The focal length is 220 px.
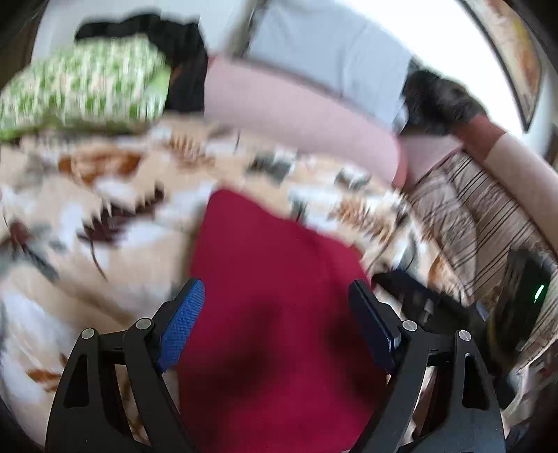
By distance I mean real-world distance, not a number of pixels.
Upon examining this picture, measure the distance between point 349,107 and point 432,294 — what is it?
587mm

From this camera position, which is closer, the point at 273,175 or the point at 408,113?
the point at 273,175

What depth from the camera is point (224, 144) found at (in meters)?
0.432

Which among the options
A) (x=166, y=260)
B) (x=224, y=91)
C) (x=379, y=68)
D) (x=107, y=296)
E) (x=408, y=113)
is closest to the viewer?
(x=107, y=296)

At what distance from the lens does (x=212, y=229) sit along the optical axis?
215 mm

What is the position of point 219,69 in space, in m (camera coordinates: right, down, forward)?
(-0.136, -0.376, 0.394)

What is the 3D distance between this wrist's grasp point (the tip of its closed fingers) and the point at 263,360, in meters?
0.065

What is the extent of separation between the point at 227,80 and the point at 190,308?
1.618ft

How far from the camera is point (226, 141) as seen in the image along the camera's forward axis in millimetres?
433

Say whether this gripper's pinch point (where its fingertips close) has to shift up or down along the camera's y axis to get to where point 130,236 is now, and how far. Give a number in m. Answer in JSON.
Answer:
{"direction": "up", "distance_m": 0.026}

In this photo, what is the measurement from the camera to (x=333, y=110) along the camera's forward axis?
0.505 metres

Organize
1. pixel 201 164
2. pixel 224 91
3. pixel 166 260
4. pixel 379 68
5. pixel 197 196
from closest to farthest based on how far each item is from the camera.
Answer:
pixel 166 260 → pixel 197 196 → pixel 201 164 → pixel 224 91 → pixel 379 68

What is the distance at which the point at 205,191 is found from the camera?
0.307 meters

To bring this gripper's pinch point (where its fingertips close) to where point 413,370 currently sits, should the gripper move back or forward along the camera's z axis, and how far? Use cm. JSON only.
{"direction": "back", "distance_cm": 8.4}

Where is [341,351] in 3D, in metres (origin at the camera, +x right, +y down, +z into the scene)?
(0.056, 0.106, 0.156)

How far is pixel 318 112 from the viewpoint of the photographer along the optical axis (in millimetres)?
486

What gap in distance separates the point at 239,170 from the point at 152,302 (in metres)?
0.267

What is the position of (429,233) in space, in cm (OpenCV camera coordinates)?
(48.0, 1.6, 55.0)

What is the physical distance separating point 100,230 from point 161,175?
136 mm

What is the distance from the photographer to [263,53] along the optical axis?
0.438 metres

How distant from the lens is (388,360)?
0.062 m

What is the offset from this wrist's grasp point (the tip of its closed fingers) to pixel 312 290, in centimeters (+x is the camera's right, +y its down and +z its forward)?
(3.4, 2.4, 6.7)

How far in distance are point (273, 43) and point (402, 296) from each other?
0.633m

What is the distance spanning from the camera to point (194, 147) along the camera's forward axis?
39.3 cm

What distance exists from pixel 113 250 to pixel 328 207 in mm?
363

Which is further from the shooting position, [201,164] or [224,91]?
[224,91]

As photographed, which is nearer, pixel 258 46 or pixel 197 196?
pixel 197 196
